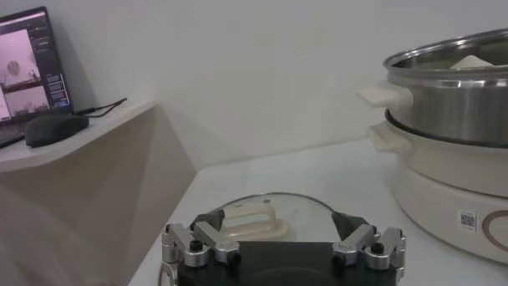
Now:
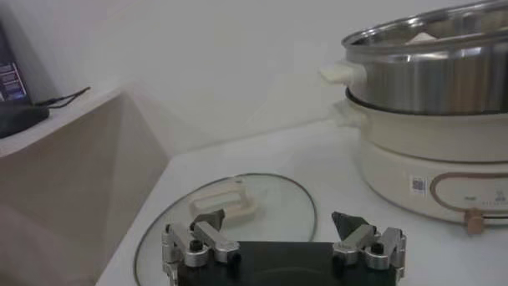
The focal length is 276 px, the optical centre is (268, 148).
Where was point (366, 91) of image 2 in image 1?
[410, 116]
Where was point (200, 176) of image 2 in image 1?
[227, 191]
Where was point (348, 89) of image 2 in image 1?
[389, 112]
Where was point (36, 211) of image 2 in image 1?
[68, 214]
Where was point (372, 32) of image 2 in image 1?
[415, 53]
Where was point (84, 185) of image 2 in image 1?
[114, 192]
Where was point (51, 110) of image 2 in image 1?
[91, 120]
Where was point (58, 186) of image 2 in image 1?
[90, 192]
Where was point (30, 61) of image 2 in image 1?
[75, 72]
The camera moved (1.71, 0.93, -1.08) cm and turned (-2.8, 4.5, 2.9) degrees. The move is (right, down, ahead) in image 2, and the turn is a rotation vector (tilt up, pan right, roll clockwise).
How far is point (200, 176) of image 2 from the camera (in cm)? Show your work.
In image 1: (227, 191)
Lens distortion: small
Without the rotation = (227, 191) rotated by (2.8, -4.5, -2.9) degrees = (207, 180)
Shift in x = 207 − 200 = 7 px, too small to triangulate
Estimated depth ≈ 60.1 cm
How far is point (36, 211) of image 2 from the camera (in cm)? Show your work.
In image 1: (68, 214)
Lens distortion: small
Without the rotation = (68, 214) rotated by (2.8, -4.5, -2.9) degrees = (39, 215)
Shift in y = 215 − 211 = 4 px, too small to triangulate
Estimated depth ≈ 81.6 cm
